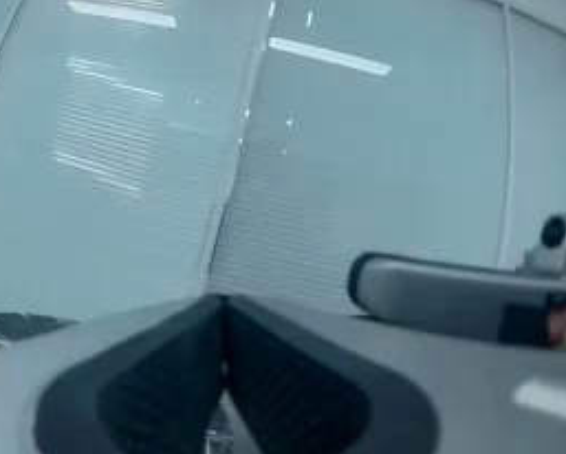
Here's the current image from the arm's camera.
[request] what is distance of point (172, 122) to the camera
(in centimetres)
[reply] About 111.2 cm.
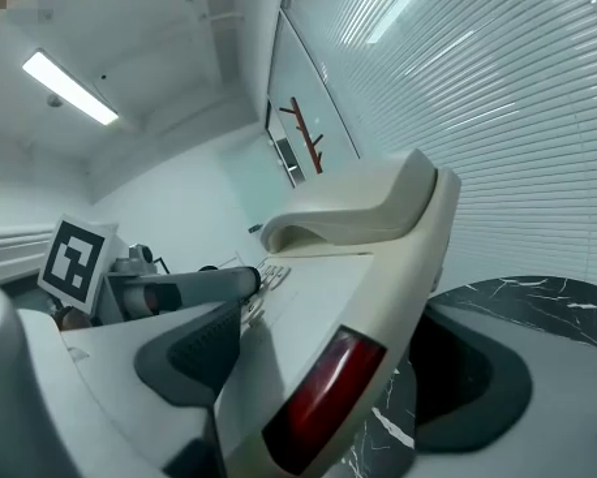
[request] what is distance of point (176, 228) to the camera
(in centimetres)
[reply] About 292.9 cm.
